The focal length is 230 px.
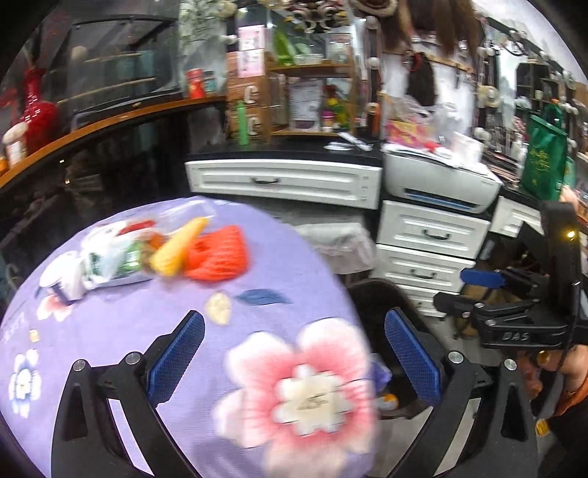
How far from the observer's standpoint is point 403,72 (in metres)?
0.696

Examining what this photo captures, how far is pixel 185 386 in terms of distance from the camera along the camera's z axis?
15.9 cm

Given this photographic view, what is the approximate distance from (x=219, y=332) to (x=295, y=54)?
96.7 cm

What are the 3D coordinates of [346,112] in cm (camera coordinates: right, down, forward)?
(21.9, -56.9, 81.6)

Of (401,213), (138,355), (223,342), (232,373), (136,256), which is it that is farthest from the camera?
(401,213)

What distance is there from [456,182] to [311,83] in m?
0.653

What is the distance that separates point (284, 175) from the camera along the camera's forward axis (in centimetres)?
75.8

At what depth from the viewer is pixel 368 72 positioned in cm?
69.6

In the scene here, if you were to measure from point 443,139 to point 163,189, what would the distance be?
172.0 centimetres

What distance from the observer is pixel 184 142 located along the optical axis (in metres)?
1.238

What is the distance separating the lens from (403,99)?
53.2cm

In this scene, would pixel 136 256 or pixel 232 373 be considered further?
pixel 136 256

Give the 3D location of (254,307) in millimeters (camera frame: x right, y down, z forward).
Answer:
(-45, 67, 240)

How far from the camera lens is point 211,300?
0.248 m

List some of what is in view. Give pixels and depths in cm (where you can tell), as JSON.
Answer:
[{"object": "red net bag", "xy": [221, 256]}, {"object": "yellow wrapper", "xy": [176, 246], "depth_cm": 24.5}, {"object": "curved wooden counter", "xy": [92, 125]}, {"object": "red vase", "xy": [37, 110]}, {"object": "purple flowered tablecloth", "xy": [147, 331], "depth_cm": 20.5}, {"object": "printer", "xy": [441, 180], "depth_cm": 55.1}]

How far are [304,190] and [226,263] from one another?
0.563 meters

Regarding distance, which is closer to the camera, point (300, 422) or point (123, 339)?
point (300, 422)

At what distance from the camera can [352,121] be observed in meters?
0.720
